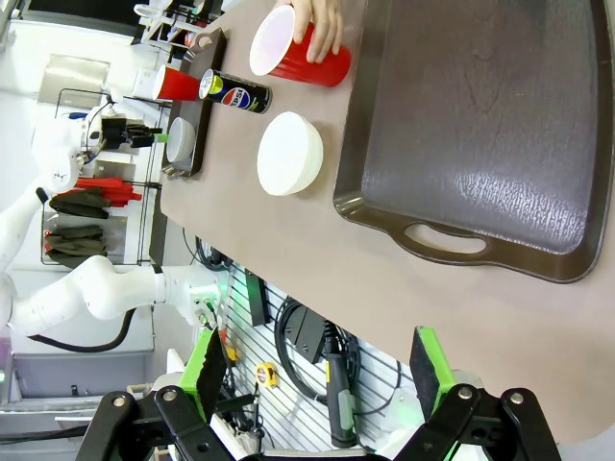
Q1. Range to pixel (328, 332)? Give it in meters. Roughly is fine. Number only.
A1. 0.60

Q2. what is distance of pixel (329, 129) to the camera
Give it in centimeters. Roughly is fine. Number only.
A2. 45

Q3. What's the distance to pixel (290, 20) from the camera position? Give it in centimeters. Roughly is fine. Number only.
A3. 38

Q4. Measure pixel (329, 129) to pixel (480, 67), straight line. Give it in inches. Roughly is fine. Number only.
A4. 9

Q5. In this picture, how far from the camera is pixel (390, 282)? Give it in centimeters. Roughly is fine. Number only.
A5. 37

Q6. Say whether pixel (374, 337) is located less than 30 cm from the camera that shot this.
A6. nope

